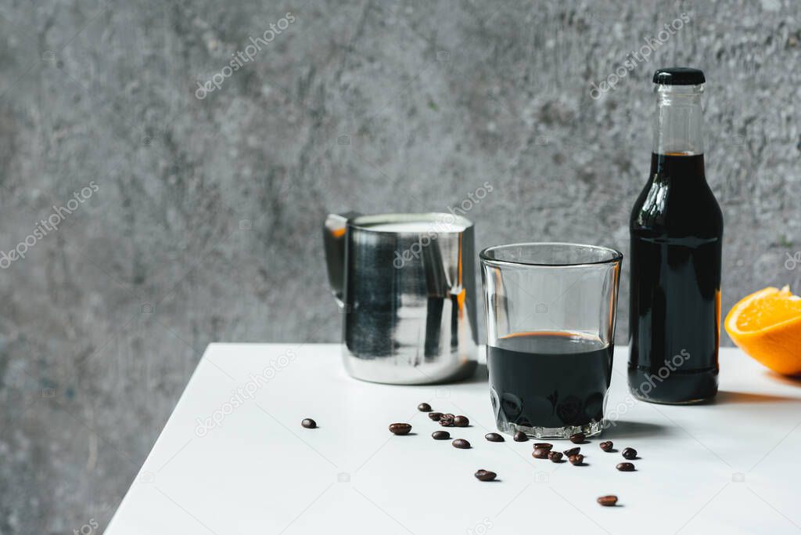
Width of the drinking glass at (x=549, y=334) please. Give it in centimetres. around 7.1 centimetres
How wide is the stainless steel pitcher at (x=404, y=294), for grasping purposes? Give it in centimetres. around 8.7 centimetres
How long does the black bottle cap at (x=679, y=76) measure from end to end? Give it in centimetres. around 3.0 centimetres
